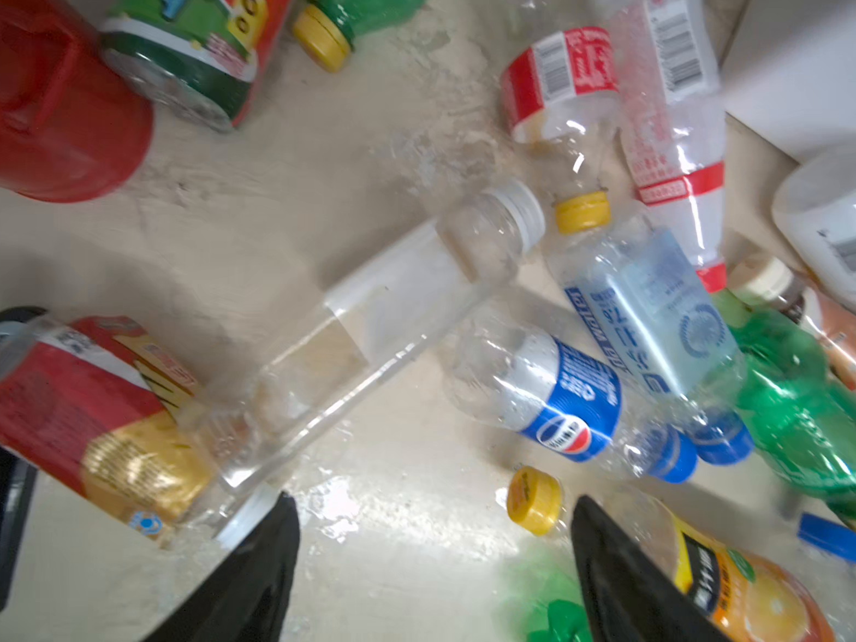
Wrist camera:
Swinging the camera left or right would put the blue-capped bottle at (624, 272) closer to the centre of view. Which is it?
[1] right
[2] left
1
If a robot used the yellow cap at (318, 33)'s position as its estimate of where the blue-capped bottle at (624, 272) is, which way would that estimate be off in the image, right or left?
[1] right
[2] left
2
